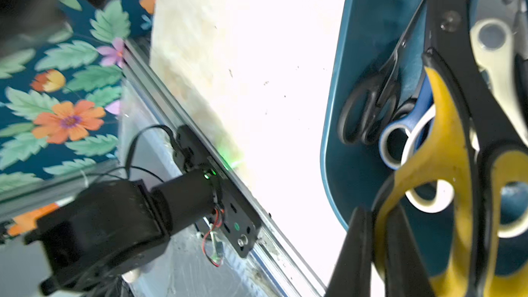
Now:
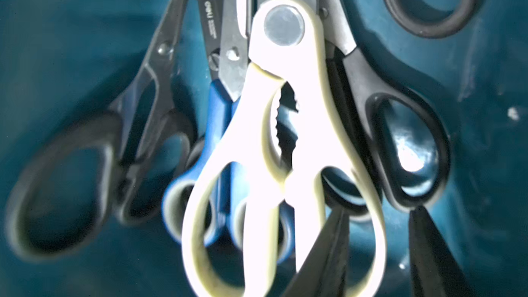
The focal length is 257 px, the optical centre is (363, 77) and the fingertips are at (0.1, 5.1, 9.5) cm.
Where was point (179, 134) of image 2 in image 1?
[394, 96]
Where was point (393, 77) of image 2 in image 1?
out of view
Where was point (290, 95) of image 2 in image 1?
[484, 79]
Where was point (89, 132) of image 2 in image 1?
[374, 81]
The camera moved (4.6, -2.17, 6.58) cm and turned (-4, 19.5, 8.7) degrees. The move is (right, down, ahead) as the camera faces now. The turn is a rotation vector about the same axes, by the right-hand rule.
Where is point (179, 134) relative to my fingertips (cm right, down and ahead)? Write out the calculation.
In image 1: (394, 96)
Lens distortion: small
With the camera's turn undone = (394, 96) rotated by (4, -19.5, -8.7) degrees = (307, 80)
Parallax in x = 307 - 179 = 128 px
Pixels from centre = 307 - 363 = -56 px
Depth = (focal length * move right - pixels from centre * move ahead) / parallax = (257 * 4.6 - (-56) * 6.58) / 128 = (1182.2 - (-368.48)) / 128 = 1550.68 / 128 = 12.1 cm
Right of the camera ≈ -8.7 cm
Down from the camera ≈ 2.5 cm
From the fingertips = (right, down, depth) - fingertips = (-8.7, 2.5, 12.1) - (0.1, 5.1, 9.5) = (-8.8, -2.6, 2.6) cm
Between the fingers? no
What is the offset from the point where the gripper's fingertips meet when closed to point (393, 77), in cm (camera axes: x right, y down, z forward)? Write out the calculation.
In image 1: out of view, so can't triangulate
Depth by eye ≈ 10.9 cm
Right of the camera = (x - centre x) * depth / focal length = (393 - 363) * 10.9 / 257 = 1.3 cm
Down from the camera = (y - centre y) * depth / focal length = (77 - 77) * 10.9 / 257 = 0.0 cm
From the fingertips = (right, down, depth) - fingertips = (1.3, 0.0, 10.9) - (0.1, 5.1, 9.5) = (1.2, -5.1, 1.4) cm
Between the fingers? no
